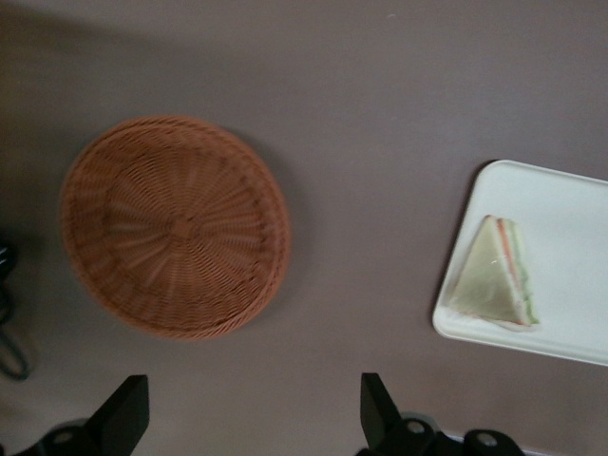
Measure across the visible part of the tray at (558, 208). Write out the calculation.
Actual span: about 26.8 cm
Opposite edges: (518, 349), (551, 170)
Span in pixels = sqrt((551 - 518)^2 + (349 - 170)^2) = 182 px
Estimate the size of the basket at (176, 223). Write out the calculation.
Actual span: about 28.8 cm
Opposite edges: (62, 228), (289, 228)
Span in pixels = 289 - 62 = 227 px
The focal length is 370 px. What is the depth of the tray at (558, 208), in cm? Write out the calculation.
Depth = focal length * actual span / span in pixels = 370 * 26.8 / 182 = 54.5 cm
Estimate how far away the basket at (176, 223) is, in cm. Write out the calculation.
Depth = focal length * actual span / span in pixels = 370 * 28.8 / 227 = 46.9 cm
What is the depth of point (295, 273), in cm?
53.1
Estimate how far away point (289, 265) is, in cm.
52.8
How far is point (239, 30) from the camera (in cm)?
45.1
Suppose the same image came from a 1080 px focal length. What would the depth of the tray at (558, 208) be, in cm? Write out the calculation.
Depth = focal length * actual span / span in pixels = 1080 * 26.8 / 182 = 159.0 cm
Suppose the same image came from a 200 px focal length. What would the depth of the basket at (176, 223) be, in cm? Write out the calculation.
Depth = focal length * actual span / span in pixels = 200 * 28.8 / 227 = 25.4 cm
